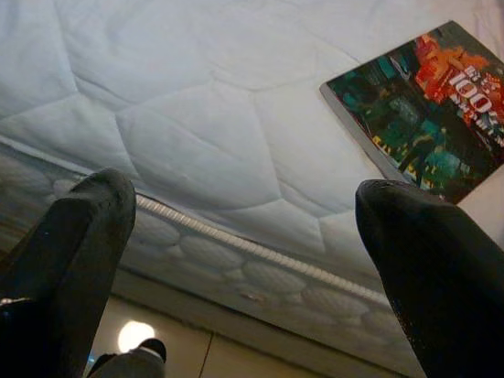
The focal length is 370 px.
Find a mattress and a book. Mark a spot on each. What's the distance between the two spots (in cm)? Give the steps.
Mattress: pixel (166, 61), depth ≈ 30.3 cm
Book: pixel (426, 107), depth ≈ 31.3 cm
Difference in the image plane ≈ 22.2 cm
Depth difference = 31.3 − 30.3 = 1.0 cm
Straight-line distance = √(difference in the image plane² + depth difference²) = √(22.2² + 1.0²) = 22.2 cm
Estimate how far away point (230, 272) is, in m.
0.402
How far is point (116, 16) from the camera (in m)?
0.309
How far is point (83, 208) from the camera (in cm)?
7.2
